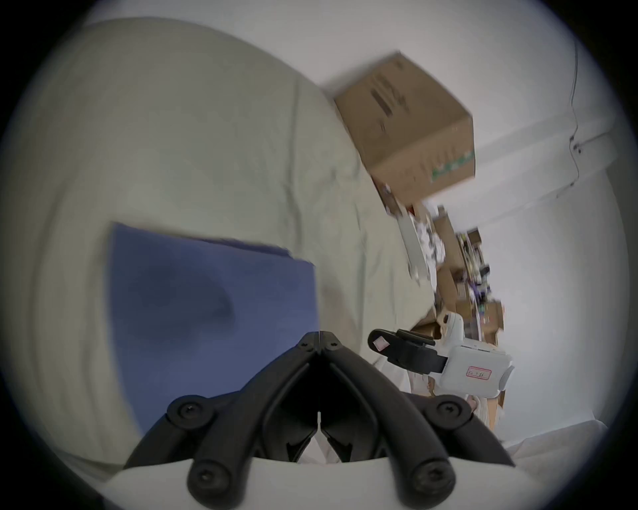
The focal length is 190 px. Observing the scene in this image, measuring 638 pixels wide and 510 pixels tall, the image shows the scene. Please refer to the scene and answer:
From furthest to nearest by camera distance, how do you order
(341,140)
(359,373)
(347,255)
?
(341,140), (347,255), (359,373)

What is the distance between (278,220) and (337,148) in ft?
1.382

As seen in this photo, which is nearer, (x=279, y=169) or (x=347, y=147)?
(x=279, y=169)

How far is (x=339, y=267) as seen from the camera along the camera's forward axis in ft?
1.129

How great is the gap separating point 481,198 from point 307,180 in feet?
8.812

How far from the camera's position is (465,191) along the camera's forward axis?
1.795m

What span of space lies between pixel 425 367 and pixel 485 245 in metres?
2.788

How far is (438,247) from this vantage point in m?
1.157

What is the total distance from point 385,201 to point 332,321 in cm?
58.9

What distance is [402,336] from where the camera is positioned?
248mm

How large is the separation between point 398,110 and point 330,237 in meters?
0.709

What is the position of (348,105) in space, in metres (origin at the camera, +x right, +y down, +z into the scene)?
(0.151, -0.792, 0.778)

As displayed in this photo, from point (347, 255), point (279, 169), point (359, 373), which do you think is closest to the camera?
point (359, 373)

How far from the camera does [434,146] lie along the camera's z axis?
568mm

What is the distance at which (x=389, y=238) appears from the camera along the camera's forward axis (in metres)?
0.607

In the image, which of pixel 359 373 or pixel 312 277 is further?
pixel 312 277

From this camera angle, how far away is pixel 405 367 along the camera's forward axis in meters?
0.212

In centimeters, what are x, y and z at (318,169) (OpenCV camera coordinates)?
(-0.1, -19.9, 40.4)

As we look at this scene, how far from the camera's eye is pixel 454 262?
1.313m

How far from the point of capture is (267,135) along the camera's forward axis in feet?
1.007

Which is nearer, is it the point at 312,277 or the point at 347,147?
the point at 312,277

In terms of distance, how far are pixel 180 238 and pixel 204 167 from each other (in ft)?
0.343

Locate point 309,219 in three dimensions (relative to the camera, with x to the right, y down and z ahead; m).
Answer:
(-0.017, -0.063, 0.321)
